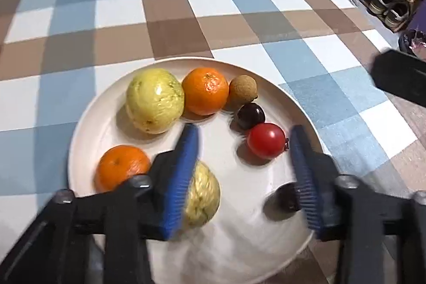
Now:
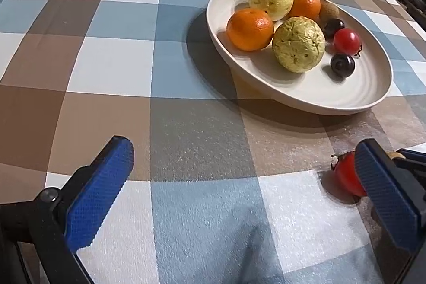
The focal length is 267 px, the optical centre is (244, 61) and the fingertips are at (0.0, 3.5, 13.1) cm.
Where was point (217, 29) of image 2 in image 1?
[90, 172]
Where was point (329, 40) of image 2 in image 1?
[243, 135]
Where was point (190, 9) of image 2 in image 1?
[70, 128]
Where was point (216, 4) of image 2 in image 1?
[90, 123]
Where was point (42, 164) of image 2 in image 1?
out of view
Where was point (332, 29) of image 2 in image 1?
[247, 119]
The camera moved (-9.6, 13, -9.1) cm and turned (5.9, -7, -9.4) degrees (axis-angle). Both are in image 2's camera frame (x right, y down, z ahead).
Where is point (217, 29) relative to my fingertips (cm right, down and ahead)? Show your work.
Same point in image 1: (90, 172)
Lens distortion: too large to triangulate
Depth by eye ≈ 28.8 cm
Right of the camera = (x − centre x) × depth / focal length = (217 − 244) × 28.8 / 267 = -2.9 cm
Down from the camera = (y − centre y) × depth / focal length = (29 − 61) × 28.8 / 267 = -3.5 cm
Offset = (right, down, depth) − fingertips = (-2.9, -3.5, 28.8) − (0.0, 3.5, 13.1) = (-2.9, -7.0, 15.7) cm
Between the fingers? no
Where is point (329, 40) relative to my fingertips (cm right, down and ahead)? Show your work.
Same point in image 1: (243, 135)
Lens distortion: small
With the camera's turn undone = (243, 135) rotated by (-5.9, 7, 9.4) degrees = (261, 167)
Disparity in y = 167 − 40 = 127 px
Pixels from centre = 167 − 61 = 106 px
Depth = (focal length × move down − pixels from centre × move ahead) / disparity = (267 × 13 − 106 × (-9.1)) / 127 = (3471 − (-964.6)) / 127 = 4435.6 / 127 = 34.9 cm
Right of the camera ≈ 11.7 cm
Down from the camera ≈ -2.9 cm
Offset = (right, down, depth) − fingertips = (11.7, -2.9, 34.9) − (0.0, 3.5, 13.1) = (11.7, -6.4, 21.8) cm
Between the fingers? no
